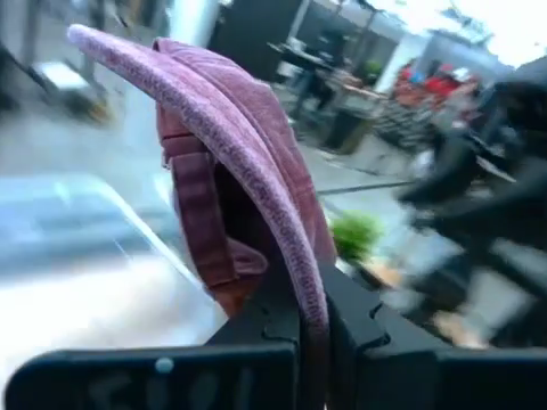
Q1. How far away from the viewer does the spot at 519,367 sit?
a: 0.036 metres b: 0.019 metres
A1. a: 0.036 metres

Q2. need distance the spot at 282,288 to the spot at 401,318
A2. 0.026 metres

Q3. For this image, determine the depth of the spot at 282,288.
a: 0.082 metres b: 0.048 metres c: 0.140 metres d: 0.028 metres
A3. a: 0.082 metres

Q4. distance from the spot at 519,367 to the spot at 15,245?
a: 0.402 metres b: 0.581 metres c: 0.279 metres d: 0.839 metres
A4. b: 0.581 metres

Q5. what depth is the spot at 401,318 at
a: 0.046 metres b: 0.030 metres c: 0.020 metres d: 0.070 metres
A5. d: 0.070 metres

Q6. depth from camera for the spot at 15,245
a: 0.065 metres b: 0.248 metres c: 0.485 metres d: 0.126 metres
A6. c: 0.485 metres

Q7. Looking at this photo, what's the depth of the spot at 120,215?
a: 0.448 metres b: 1.291 metres c: 0.638 metres d: 0.908 metres
A7. c: 0.638 metres

